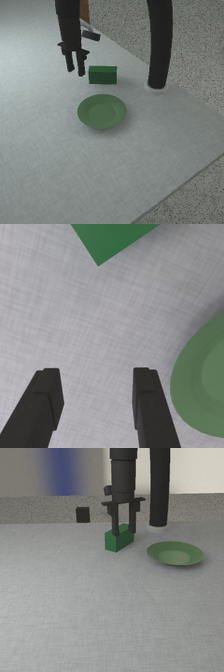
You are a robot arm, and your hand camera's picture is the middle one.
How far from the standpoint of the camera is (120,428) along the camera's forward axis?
0.26m

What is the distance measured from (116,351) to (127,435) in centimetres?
12.2

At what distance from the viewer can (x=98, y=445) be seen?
0.882 ft

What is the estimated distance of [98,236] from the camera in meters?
0.11

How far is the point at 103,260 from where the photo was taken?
11.5 centimetres

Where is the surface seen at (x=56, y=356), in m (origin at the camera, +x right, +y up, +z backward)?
(-0.055, -0.021, -0.211)

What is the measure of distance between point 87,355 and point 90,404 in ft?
0.21

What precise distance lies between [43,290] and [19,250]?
35 mm

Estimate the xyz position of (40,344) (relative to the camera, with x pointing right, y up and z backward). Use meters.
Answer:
(-0.068, -0.008, -0.205)

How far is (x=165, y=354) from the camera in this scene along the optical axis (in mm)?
209

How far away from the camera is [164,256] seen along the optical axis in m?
0.17

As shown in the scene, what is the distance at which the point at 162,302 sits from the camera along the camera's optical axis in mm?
186

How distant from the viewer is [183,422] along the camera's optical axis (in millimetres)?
251

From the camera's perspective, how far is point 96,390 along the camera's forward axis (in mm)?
230

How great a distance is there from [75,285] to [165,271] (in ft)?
0.25

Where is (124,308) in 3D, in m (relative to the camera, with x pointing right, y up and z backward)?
(0.011, 0.025, -0.188)
